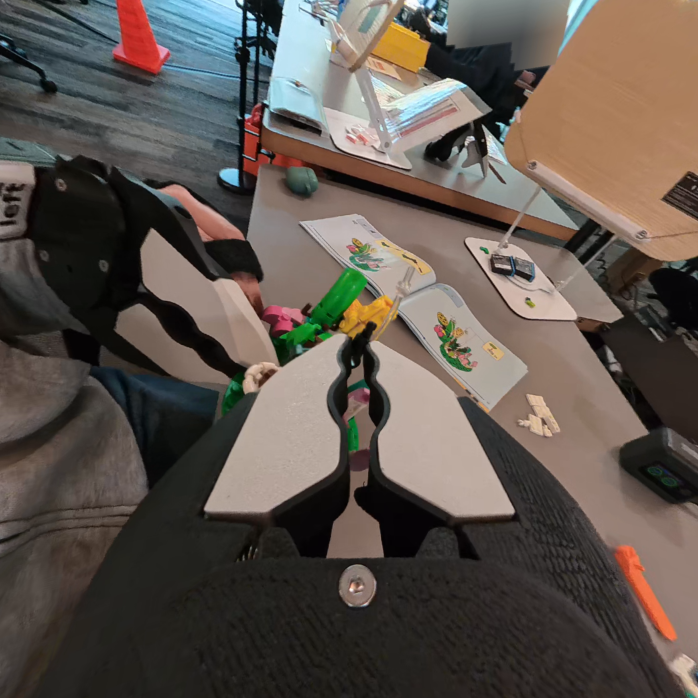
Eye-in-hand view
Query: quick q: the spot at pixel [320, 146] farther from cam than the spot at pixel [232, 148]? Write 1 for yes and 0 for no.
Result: 0
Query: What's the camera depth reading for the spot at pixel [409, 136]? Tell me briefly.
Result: Roughly 0.68 m from the viewpoint.
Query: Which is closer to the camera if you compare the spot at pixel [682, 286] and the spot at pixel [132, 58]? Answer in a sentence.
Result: The spot at pixel [682, 286] is nearer the lens.
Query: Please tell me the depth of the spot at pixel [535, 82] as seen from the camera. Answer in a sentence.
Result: The depth is 2.17 m.
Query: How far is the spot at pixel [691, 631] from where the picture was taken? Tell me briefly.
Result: 0.28 m from the camera.
